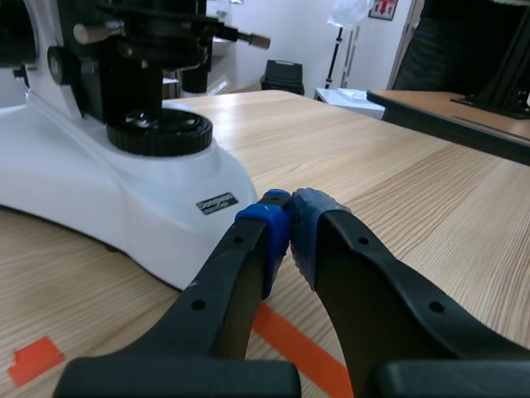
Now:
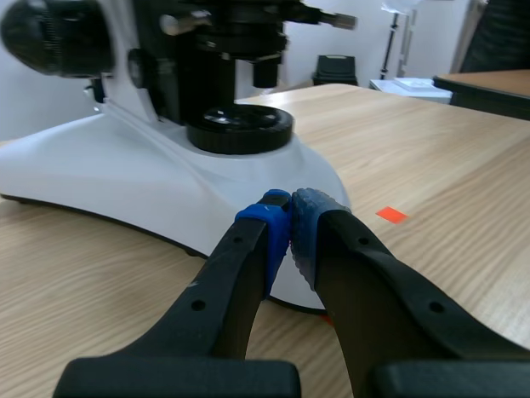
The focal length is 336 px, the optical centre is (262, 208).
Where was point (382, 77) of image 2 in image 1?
[326, 87]
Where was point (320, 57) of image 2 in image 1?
[269, 62]
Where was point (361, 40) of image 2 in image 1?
[308, 50]
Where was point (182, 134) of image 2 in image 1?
[103, 133]
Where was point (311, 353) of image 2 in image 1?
hidden
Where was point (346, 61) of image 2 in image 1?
[294, 68]
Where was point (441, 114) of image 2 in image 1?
[366, 127]
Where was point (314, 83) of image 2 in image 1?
[262, 86]
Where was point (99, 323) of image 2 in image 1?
[6, 317]
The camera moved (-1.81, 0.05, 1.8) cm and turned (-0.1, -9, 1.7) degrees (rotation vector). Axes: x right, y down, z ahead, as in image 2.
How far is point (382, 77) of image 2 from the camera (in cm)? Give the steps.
In image 1: (326, 87)
Lens distortion: small
With the camera's turn undone = (326, 87) rotated by (0.1, 9, -1.7) degrees = (379, 78)
Disparity in x = 379 - 382 = -3 px, too small to triangulate
Depth by eye ≈ 249.5 cm
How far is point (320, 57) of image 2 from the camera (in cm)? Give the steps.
In image 1: (269, 62)
Lens distortion: small
With the camera's turn undone = (269, 62) rotated by (0.1, 9, -1.7) degrees = (318, 58)
Disparity in x = 318 - 320 = -2 px, too small to triangulate
Depth by eye ≈ 235.1 cm
